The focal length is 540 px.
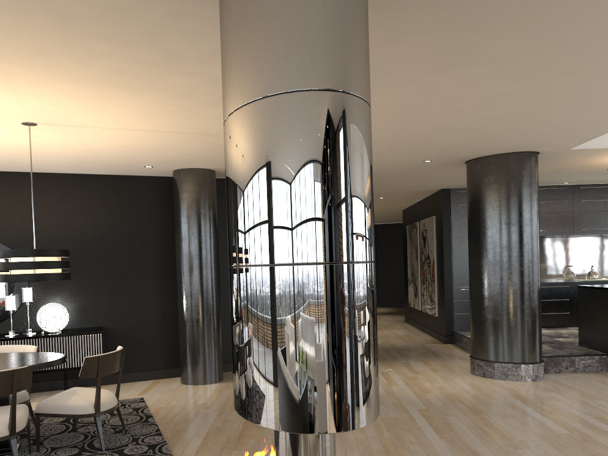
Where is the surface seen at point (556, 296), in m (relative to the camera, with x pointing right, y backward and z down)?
(4.45, -9.41, 1.21)

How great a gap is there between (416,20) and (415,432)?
3.28 meters

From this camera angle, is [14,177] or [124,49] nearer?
[124,49]

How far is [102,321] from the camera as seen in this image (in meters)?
6.93

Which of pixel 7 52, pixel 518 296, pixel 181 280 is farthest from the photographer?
pixel 181 280

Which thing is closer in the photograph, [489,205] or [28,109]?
[28,109]

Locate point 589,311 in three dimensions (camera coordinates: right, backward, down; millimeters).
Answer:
(3842, -7179, 1122)

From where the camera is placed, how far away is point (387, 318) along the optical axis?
1392cm

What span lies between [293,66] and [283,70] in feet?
0.12

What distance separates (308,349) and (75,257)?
5831 mm

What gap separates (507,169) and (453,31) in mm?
3830

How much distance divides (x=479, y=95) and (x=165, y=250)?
15.2 ft

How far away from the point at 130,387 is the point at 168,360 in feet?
2.17

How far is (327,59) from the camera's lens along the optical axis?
191 centimetres

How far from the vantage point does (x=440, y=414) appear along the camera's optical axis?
5.06 m

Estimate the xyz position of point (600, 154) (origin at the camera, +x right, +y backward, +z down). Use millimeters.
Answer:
(3690, -6822, -909)

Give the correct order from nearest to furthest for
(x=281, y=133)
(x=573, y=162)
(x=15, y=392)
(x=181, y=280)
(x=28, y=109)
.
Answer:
(x=281, y=133) < (x=15, y=392) < (x=28, y=109) < (x=181, y=280) < (x=573, y=162)

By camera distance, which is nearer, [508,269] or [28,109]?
[28,109]

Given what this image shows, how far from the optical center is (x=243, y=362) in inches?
80.3

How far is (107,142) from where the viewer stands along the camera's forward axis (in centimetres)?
536

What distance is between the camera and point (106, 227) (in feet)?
23.1

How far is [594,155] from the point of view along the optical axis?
22.6ft

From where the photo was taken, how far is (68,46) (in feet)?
10.2
